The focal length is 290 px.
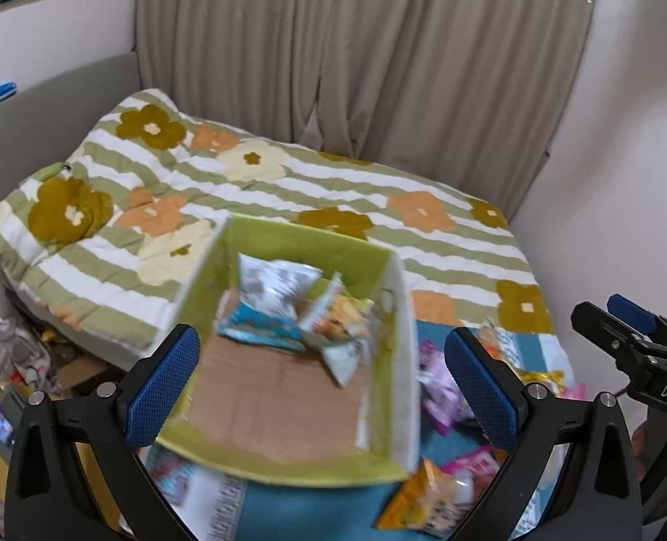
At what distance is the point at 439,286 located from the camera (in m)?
0.910

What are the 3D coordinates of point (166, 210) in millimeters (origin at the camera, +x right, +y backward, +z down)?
(-538, -822, -186)

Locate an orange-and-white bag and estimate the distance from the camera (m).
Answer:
(343, 330), 0.385 m

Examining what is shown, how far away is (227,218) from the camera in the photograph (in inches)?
15.55

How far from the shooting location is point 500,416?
2.86 inches

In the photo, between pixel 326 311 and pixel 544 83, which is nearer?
pixel 326 311

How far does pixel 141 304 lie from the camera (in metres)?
0.592

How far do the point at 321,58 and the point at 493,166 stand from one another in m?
1.039

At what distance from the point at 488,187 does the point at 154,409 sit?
1708mm

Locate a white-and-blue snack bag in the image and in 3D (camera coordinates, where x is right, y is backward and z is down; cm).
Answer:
(271, 302), at (-8.2, -38.0, 4.2)

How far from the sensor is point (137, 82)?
100.7cm

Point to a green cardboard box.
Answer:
(304,471)

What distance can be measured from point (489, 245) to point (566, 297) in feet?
1.443

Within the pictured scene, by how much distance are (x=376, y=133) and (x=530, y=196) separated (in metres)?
0.922

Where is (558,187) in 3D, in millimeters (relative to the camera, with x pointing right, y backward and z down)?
(1118, -1084, -379)

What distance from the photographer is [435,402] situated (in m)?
0.350

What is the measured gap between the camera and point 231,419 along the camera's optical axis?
33.2 cm

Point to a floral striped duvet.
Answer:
(276, 192)

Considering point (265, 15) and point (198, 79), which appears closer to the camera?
point (265, 15)

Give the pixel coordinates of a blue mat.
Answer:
(323, 521)

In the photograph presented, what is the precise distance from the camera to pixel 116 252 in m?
0.662

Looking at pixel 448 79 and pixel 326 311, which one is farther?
pixel 448 79
